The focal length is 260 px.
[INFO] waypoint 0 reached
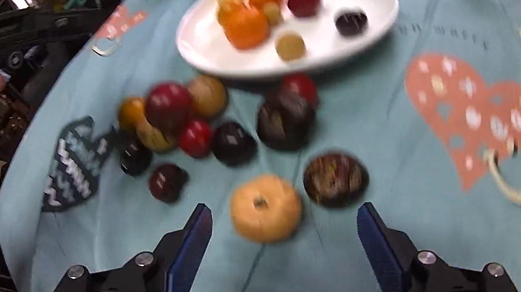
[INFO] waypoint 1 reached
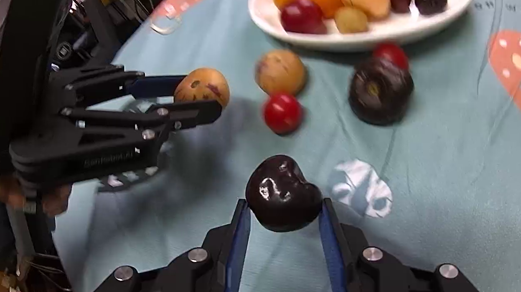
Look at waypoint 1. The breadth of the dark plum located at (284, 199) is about 4 cm.
